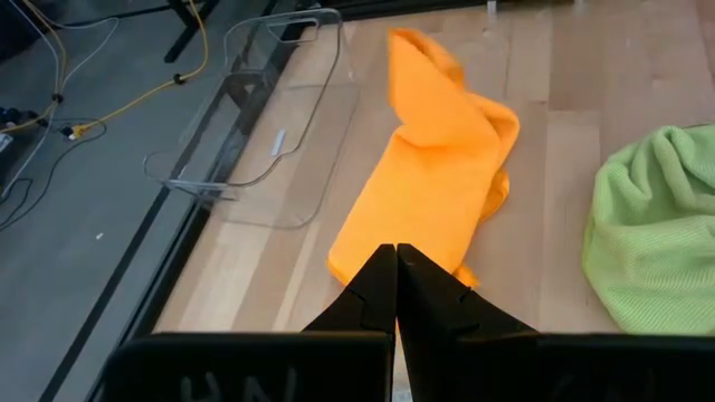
How far from the camera would you say the spot at (572, 287) is?
(A) 29.5 cm
(B) 15.2 cm
A
Is the distance from the camera to the spot at (159, 223) smaller than the distance from the camera to the spot at (387, 209)?
(A) Yes
(B) No
B
Report the depth value at the spot at (687, 21).
(A) 160.3 cm
(B) 39.9 cm
(C) 100.8 cm
(D) 63.4 cm
B
How far away does the spot at (604, 29) sit from the point where this was shot?
(A) 69.3 cm
(B) 42.8 cm
(C) 112.0 cm
B
How far is the spot at (690, 72) from where the picture was taken?
(A) 36.6 cm
(B) 51.5 cm
(C) 72.4 cm
(D) 101.8 cm
A
Report the depth value at the spot at (434, 194).
(A) 35.6 cm
(B) 17.9 cm
(C) 70.5 cm
A
